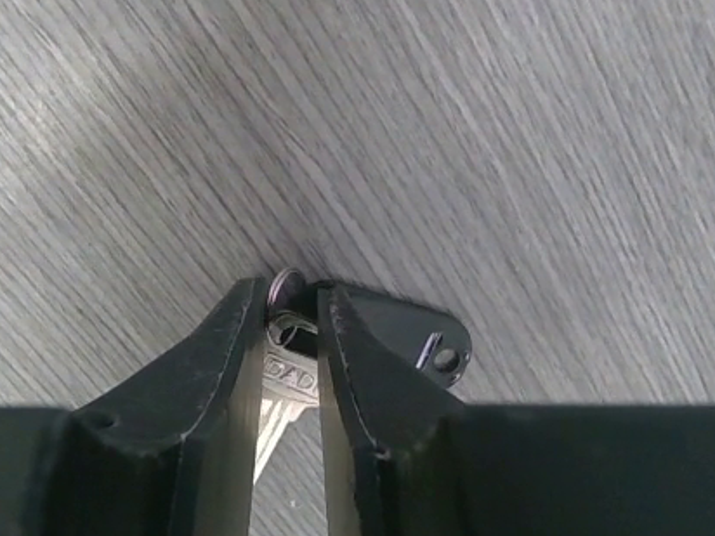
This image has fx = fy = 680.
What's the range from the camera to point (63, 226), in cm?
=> 13.5 centimeters
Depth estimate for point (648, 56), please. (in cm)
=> 16.0 centimeters
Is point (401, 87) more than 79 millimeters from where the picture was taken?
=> yep
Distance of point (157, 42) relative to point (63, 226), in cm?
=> 4.2 centimeters
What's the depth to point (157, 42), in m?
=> 0.129 meters
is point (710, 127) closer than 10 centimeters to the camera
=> nope
